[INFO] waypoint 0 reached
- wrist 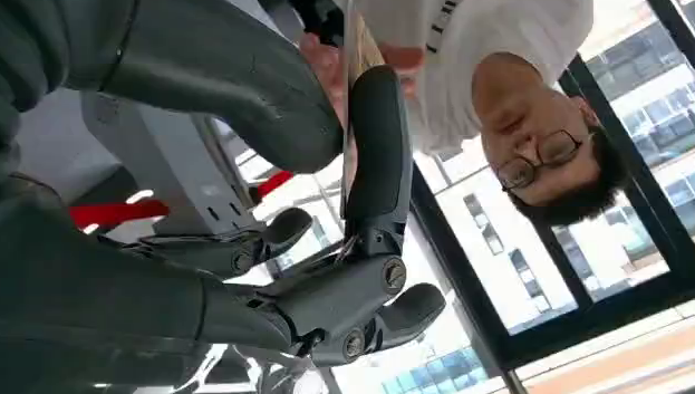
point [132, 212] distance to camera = 124 centimetres.
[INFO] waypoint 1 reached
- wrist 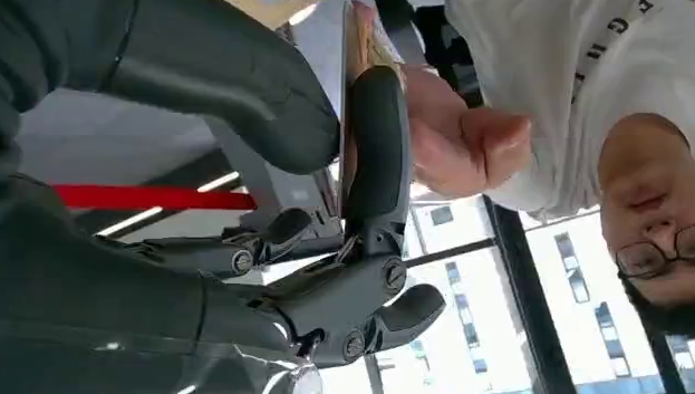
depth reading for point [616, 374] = 298 centimetres.
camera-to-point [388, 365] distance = 396 centimetres.
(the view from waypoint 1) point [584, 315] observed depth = 310 centimetres.
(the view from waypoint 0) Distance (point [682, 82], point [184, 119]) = 285 centimetres.
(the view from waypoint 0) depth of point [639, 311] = 297 centimetres.
